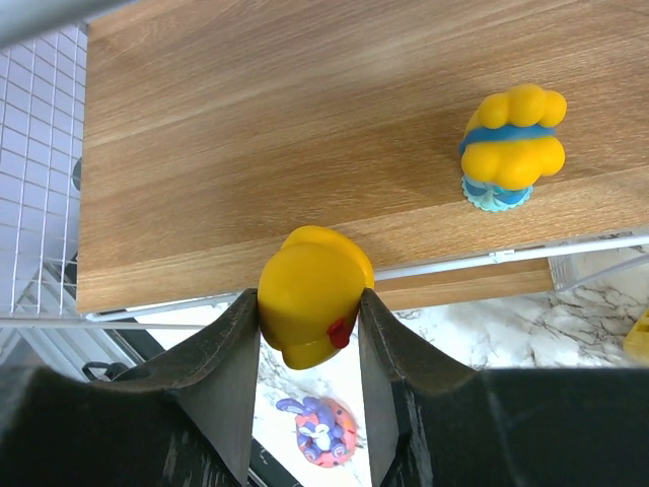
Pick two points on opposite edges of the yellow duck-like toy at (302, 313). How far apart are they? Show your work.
Actual size ≈ 4.8 cm
Endpoints: (283, 357), (337, 234)
Size in the image = √((337 − 283)² + (357 − 234)²) = 134 px
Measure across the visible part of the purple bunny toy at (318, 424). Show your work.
Actual size ≈ 4.2 cm
Endpoints: (297, 436), (334, 415)
Size in the image = √((334 − 297)² + (436 − 415)²) = 43 px
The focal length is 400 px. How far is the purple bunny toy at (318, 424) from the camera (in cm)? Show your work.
Distance from the camera = focal length × actual size ÷ size in the image = 400 × 4.2 ÷ 43 = 39.1 cm
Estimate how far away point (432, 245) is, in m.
0.165
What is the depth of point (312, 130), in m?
0.192
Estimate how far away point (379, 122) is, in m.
0.182
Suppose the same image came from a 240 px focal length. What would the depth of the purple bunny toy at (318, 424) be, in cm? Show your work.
Distance from the camera = focal length × actual size ÷ size in the image = 240 × 4.2 ÷ 43 = 23.4 cm
